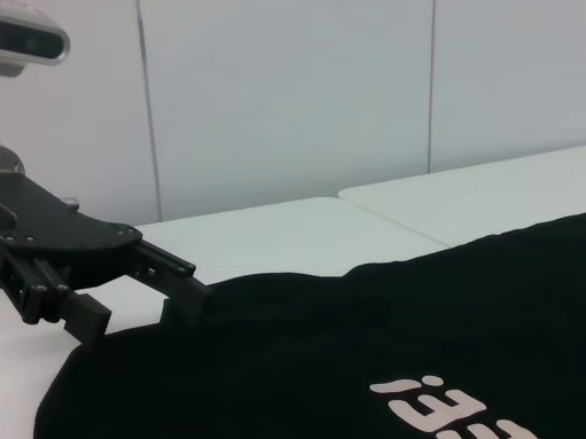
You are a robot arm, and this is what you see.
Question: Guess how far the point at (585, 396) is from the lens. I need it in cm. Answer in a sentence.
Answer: In camera coordinates, the point at (585, 396) has a depth of 43 cm.

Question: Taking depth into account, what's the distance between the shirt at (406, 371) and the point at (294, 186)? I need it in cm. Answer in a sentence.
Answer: The distance from the shirt at (406, 371) to the point at (294, 186) is 51 cm.

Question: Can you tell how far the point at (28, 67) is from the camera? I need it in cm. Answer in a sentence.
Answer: The z-distance from the camera to the point at (28, 67) is 78 cm.

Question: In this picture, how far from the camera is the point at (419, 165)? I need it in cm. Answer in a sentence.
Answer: The point at (419, 165) is at a depth of 101 cm.

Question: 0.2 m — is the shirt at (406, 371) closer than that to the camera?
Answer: no

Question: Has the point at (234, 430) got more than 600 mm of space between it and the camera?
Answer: no

